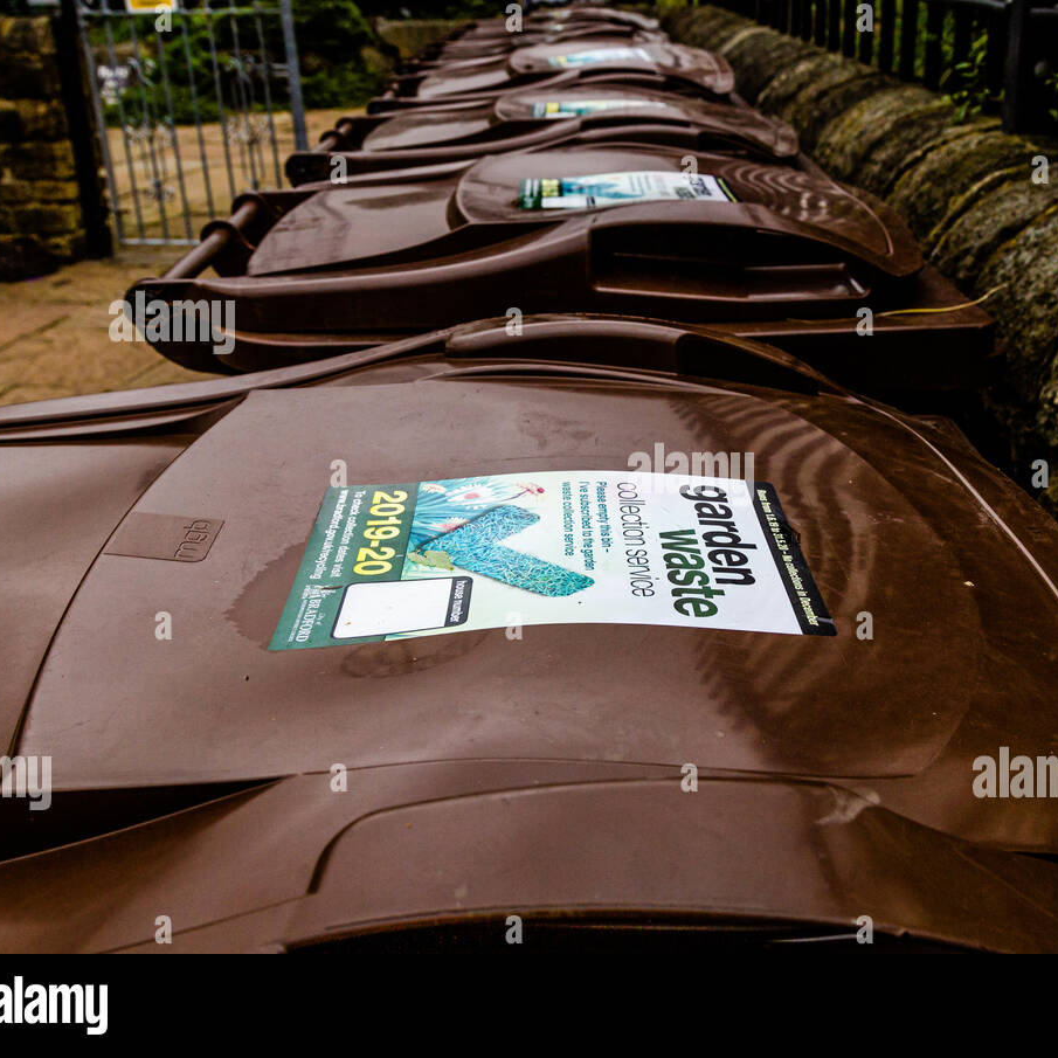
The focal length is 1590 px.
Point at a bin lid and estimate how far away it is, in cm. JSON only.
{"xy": [585, 204], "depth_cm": 152.4}
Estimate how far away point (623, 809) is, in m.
0.809
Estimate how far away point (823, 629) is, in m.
0.928
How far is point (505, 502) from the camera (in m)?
1.011
